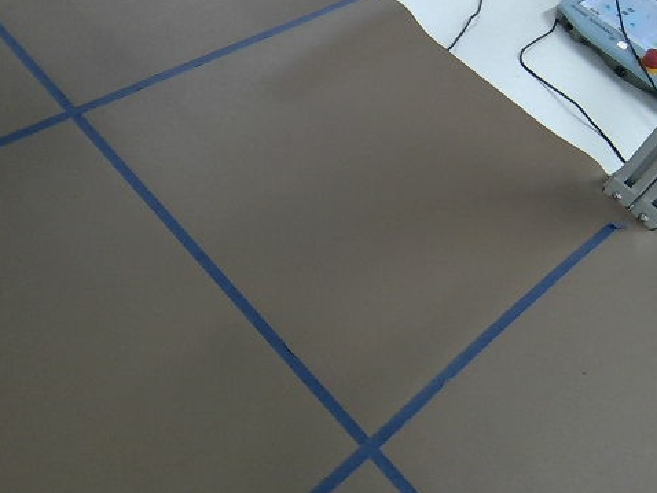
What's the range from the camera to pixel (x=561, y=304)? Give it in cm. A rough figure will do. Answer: Along the camera's viewing axis, pixel (x=561, y=304) is 56cm out.
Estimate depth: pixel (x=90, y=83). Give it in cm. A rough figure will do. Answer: The range from the camera to pixel (x=90, y=83) is 61cm.
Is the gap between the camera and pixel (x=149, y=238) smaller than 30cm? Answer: nope
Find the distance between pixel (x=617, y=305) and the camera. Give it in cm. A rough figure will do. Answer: Pixel (x=617, y=305) appears at a camera distance of 57cm.
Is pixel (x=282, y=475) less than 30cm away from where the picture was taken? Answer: nope
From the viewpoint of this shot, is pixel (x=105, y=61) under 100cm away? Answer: yep
